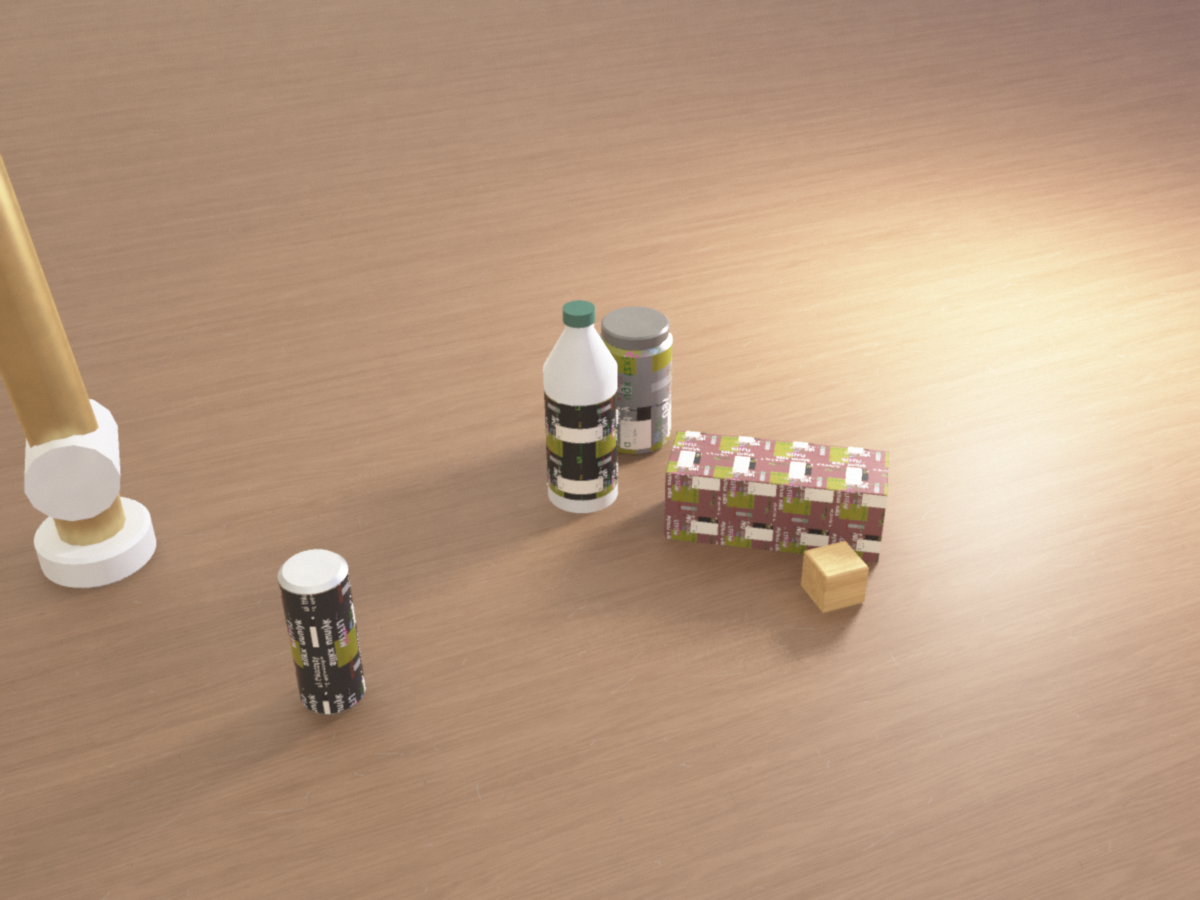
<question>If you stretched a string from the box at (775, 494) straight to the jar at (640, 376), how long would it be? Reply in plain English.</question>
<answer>That's roughly 0.199 m.</answer>
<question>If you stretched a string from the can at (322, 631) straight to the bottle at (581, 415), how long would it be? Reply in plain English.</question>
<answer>That's roughly 0.336 m.</answer>
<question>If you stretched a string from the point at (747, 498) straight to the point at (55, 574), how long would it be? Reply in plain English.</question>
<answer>That's roughly 0.632 m.</answer>
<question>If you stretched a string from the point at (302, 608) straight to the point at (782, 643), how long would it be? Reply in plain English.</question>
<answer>That's roughly 0.406 m.</answer>
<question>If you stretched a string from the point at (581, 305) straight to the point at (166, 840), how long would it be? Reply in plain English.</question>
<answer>That's roughly 0.568 m.</answer>
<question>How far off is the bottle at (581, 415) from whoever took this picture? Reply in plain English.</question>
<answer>It's about 1.228 m away.</answer>
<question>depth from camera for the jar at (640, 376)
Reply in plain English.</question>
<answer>Around 1.314 m.</answer>
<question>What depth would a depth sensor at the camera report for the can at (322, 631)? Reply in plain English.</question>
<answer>It's roughly 1.015 m from the lens.</answer>
